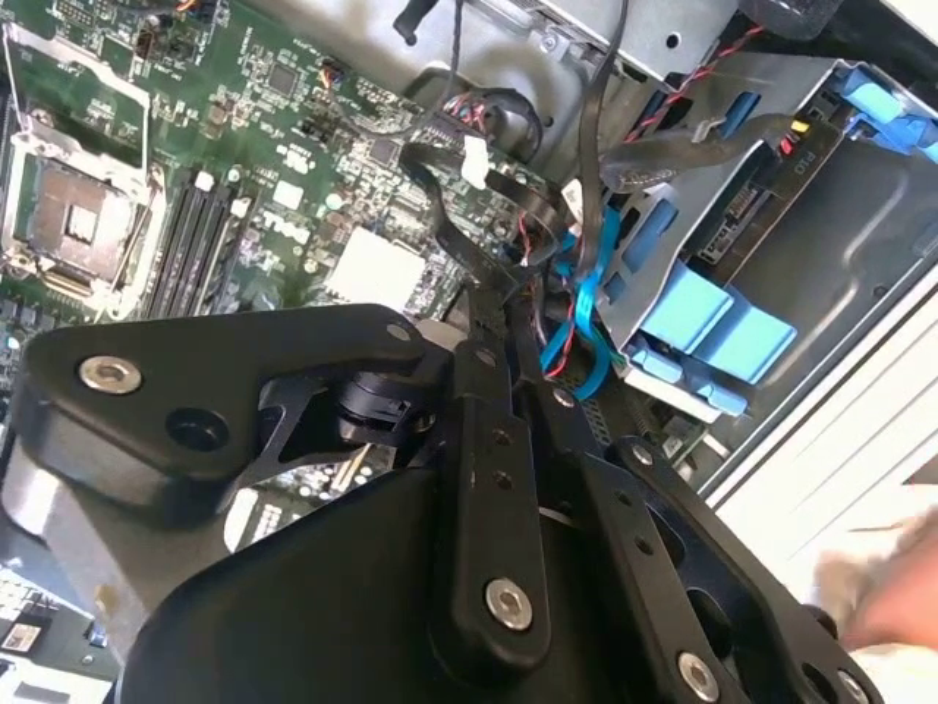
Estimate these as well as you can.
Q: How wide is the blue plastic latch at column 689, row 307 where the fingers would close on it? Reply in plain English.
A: To fit around the blue plastic latch at column 689, row 307, the fingers should spread 2.2 centimetres.
